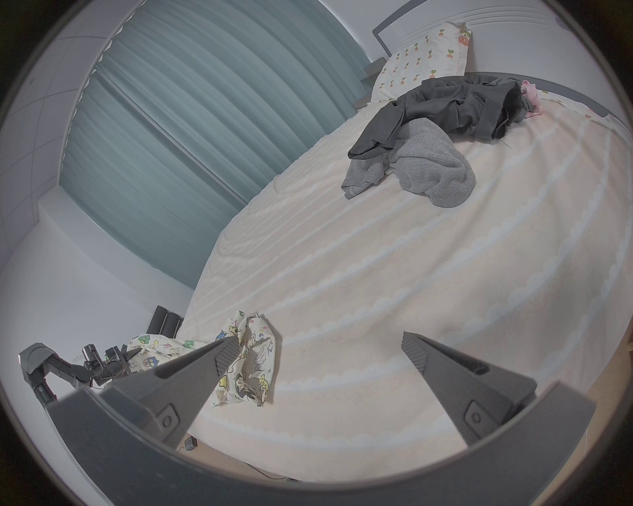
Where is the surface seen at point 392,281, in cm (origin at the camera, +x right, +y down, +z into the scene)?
(10.3, 3.8, 21.9)

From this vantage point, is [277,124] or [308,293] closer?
[308,293]

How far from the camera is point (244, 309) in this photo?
42.2 cm

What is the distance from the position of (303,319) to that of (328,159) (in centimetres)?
64.0

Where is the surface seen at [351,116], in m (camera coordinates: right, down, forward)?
(0.318, -1.215, 1.248)

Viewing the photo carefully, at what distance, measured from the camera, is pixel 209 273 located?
89.9 cm

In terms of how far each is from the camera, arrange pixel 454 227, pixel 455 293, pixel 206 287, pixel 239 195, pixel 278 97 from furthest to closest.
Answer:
pixel 239 195, pixel 278 97, pixel 206 287, pixel 454 227, pixel 455 293

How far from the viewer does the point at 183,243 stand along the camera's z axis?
1.701m

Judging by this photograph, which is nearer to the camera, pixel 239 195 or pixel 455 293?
pixel 455 293

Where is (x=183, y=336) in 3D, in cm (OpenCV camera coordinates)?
(-67.6, 42.1, 67.8)

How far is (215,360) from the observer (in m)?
0.066

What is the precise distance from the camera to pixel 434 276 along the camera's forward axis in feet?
0.599

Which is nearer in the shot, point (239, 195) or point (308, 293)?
point (308, 293)

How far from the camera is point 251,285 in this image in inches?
18.44

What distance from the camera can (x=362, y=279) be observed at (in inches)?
9.94

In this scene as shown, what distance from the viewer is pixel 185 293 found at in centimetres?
203.4

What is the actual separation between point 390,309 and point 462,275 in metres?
0.096

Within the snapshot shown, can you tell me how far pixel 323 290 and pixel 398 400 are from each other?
0.196m

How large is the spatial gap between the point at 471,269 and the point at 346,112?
164.3 cm

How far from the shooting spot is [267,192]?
1.091 meters

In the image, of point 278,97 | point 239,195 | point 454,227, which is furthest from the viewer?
point 239,195

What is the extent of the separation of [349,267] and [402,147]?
0.791 ft

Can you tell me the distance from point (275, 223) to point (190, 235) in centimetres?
164.5
